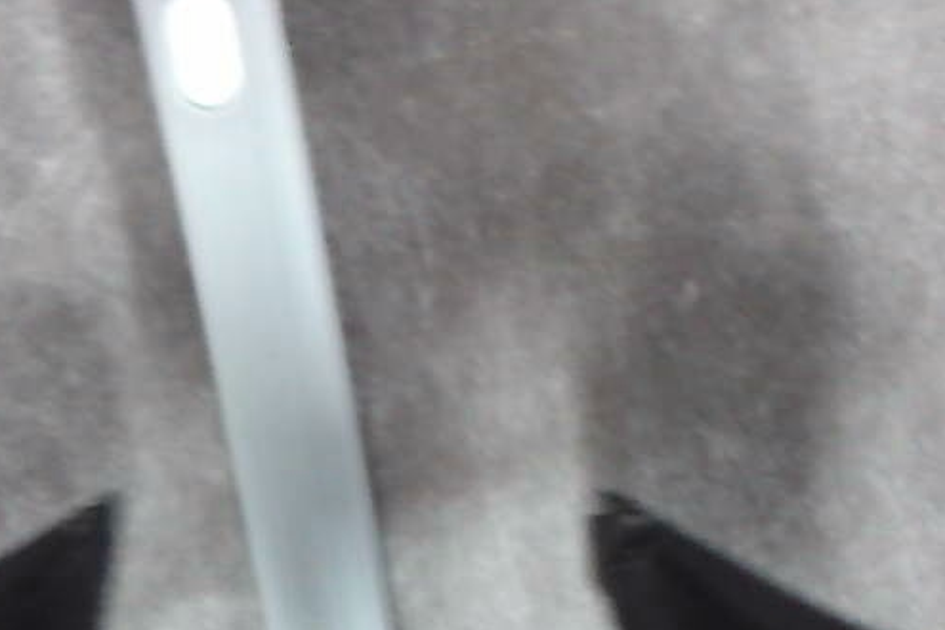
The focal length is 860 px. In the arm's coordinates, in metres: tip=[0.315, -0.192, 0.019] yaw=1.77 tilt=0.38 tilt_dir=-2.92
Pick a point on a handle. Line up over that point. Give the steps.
Handle: pixel (275, 388)
Spot straight below the gripper: (355, 524)
Gap right in the image ~ -0.012 m
Gap up in the image ~ 0.022 m
Image right, in the arm's axes = (cos(yaw), sin(yaw)) = (cos(1.77), sin(1.77)) = (-0.198, 0.980)
Image up, in the arm's axes = (-sin(yaw), cos(yaw)) = (-0.980, -0.198)
Move = gap right * image right + gap up * image up = -0.012 * (-0.198, 0.980) + 0.022 * (-0.980, -0.198) = (-0.019, -0.016) m
New position = tip + move = (0.315, -0.192) + (-0.019, -0.016) = (0.296, -0.208) m
Distance to move = sqrt((-0.019)**2 + (-0.016)**2) = 0.025 m
Already lined up (within 0.02 m)? 0.025 >= 0.02, so no
